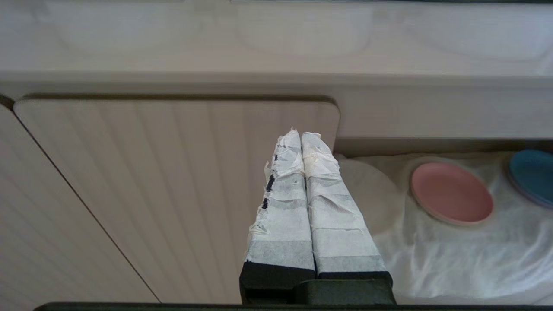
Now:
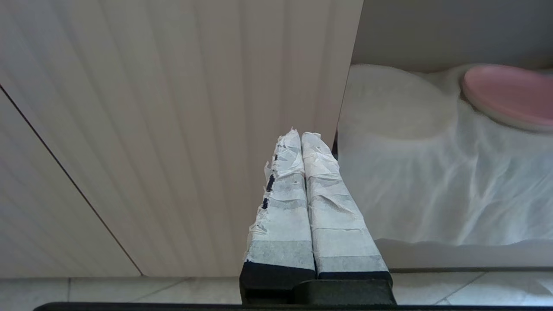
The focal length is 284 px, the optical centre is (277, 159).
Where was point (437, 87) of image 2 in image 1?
[393, 181]
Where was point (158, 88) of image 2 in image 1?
[197, 227]
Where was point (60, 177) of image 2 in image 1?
[123, 265]
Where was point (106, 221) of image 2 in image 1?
[149, 287]
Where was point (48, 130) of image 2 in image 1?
[122, 245]
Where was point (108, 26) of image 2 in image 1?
[170, 205]
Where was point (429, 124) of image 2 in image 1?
[382, 219]
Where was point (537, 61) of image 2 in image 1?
[477, 147]
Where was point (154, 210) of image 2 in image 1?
[185, 281]
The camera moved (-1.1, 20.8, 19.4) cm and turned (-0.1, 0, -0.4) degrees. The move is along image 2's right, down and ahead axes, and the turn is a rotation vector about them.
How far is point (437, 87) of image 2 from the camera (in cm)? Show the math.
Same point in image 1: (393, 181)
Lens distortion: small
Corrected for the turn = (393, 181) rotated by (0.1, 0, 0.4) degrees = (393, 181)
Shift in y = 181 - 87 = 94 px
Pixels from centre = 181 - 159 = 22 px
Depth = (focal length * move down - pixels from centre * move ahead) / shift = (284 * 20.8 - 22 * 19.4) / 94 = (5907.2 - 426.8) / 94 = 5480.4 / 94 = 58.3 cm
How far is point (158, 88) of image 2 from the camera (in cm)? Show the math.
Same point in image 1: (197, 227)
Lens distortion: small
Corrected for the turn = (197, 227) rotated by (0.1, 0, 0.4) degrees = (197, 226)
Shift in y = 226 - 88 = 138 px
Pixels from centre = 226 - 159 = 67 px
Depth = (focal length * move down - pixels from centre * move ahead) / shift = (284 * 20.8 - 67 * 19.4) / 138 = (5907.2 - 1299.8) / 138 = 4607.4 / 138 = 33.4 cm
